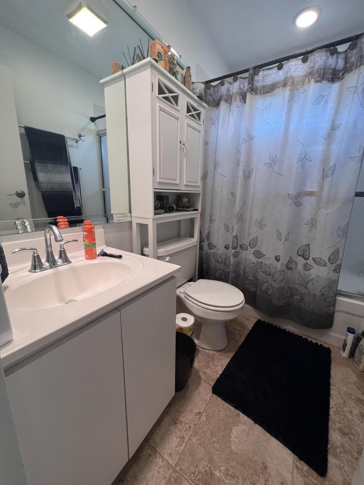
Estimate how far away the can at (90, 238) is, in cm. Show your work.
Endpoints: (87, 220), (91, 259)
Real size ≈ 18.4 cm
Apparent size = sqrt((91 - 87)^2 + (259 - 220)^2) = 39 px
Focal length ≈ 180 px
Distance from the camera = focal length * real size / apparent size = 180 * 18.4 / 39 = 84.9 cm
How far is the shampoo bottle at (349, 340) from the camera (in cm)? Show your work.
Endpoints: (352, 327), (343, 357)
Real size ≈ 22.3 cm
Apparent size = sqrt((352 - 343)^2 + (357 - 327)^2) = 31 px
Distance from the camera = focal length * real size / apparent size = 180 * 22.3 / 31 = 129.5 cm
